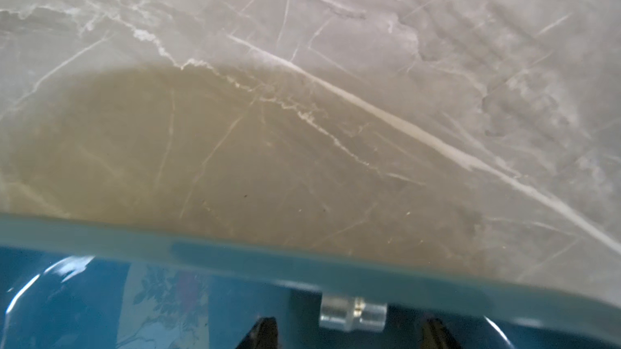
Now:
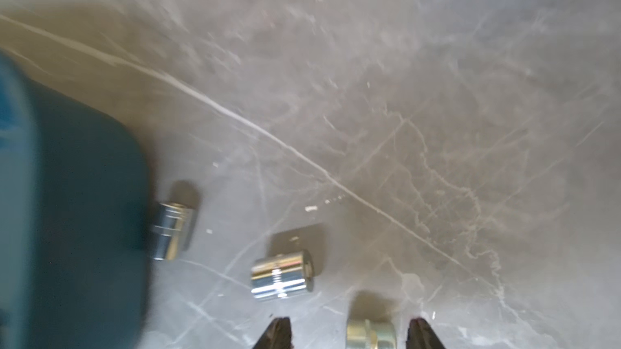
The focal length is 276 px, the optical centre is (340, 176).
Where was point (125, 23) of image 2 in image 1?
[485, 106]
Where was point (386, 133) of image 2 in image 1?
out of view
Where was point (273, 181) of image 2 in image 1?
out of view
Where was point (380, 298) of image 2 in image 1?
out of view
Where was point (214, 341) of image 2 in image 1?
out of view
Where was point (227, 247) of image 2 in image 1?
out of view
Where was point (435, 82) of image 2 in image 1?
out of view
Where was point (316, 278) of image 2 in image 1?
out of view
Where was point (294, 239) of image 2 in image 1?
out of view
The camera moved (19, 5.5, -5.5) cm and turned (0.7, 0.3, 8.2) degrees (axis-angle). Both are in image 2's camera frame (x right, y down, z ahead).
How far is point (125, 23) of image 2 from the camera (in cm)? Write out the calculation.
Same point in image 1: (485, 106)
Lens distortion: small, but non-square pixels can throw off triangulation
Depth by eye ≈ 17.1 cm
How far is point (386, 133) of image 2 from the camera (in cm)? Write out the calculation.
Same point in image 1: out of view, so can't triangulate
Depth by eye ≈ 15.0 cm
